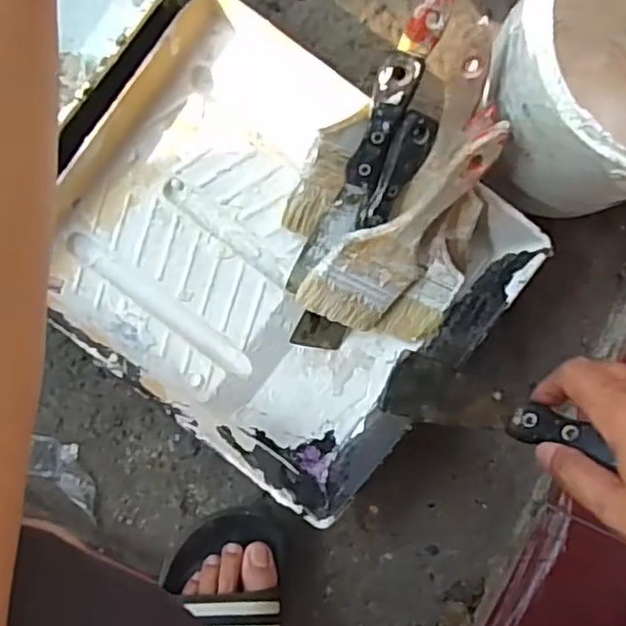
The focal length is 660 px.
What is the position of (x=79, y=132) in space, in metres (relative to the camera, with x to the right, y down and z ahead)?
(-0.183, -0.139, 0.495)

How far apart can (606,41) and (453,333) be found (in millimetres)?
283

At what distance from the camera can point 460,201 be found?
0.520 metres

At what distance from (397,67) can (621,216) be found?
0.255m

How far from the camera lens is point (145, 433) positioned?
586mm

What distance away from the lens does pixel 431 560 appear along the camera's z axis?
0.600m

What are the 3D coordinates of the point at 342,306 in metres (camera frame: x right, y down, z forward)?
(0.021, -0.005, 0.540)

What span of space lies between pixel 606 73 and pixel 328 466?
41.6 cm

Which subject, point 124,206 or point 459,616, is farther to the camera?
point 459,616

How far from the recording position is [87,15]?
0.556 m

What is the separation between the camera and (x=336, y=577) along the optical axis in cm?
59.4

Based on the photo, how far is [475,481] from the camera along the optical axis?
60.1 centimetres

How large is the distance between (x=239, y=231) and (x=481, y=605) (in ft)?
1.277

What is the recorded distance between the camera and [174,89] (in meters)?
0.532

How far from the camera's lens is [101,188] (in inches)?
20.98

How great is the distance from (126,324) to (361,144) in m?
0.239

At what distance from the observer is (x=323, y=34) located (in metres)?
0.581

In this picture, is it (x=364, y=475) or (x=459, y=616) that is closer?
(x=364, y=475)

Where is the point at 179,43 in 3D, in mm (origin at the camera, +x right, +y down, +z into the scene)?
(-109, -213, 517)

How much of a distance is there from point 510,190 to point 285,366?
0.232 m
